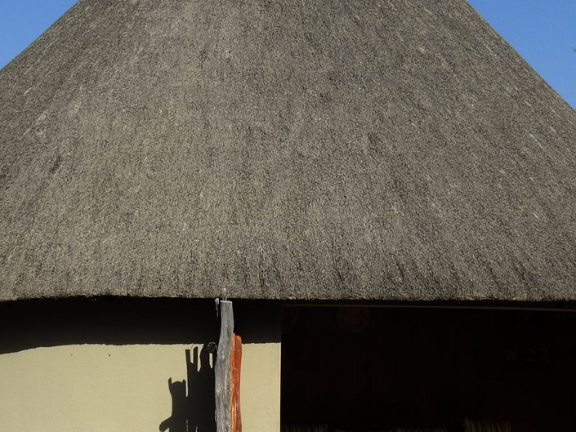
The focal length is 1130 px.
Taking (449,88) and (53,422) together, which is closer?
(53,422)

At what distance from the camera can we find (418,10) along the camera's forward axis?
42.3 feet

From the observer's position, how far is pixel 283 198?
32.0 ft

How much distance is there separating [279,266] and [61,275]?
1.76 metres

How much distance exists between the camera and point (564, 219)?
10.5 metres

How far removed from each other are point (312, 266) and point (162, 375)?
1.64 metres

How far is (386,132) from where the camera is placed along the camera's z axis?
422 inches

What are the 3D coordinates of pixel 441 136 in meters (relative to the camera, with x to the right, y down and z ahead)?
(1.50, -0.78, 10.96)

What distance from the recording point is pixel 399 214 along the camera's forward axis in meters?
9.85

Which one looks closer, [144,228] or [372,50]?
[144,228]

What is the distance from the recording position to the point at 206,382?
9591mm

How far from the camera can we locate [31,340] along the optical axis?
9988 mm

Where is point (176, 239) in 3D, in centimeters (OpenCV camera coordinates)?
(-92, 19, 935)

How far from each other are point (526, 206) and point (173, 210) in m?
3.32

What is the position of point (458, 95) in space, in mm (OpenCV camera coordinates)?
(1791, -1269, 11741)

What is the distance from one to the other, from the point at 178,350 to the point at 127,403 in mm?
629

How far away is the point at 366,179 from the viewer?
33.2ft

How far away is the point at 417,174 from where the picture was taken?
1036 centimetres

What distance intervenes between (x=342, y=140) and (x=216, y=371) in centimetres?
271

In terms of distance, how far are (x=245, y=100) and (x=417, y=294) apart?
2.71 m
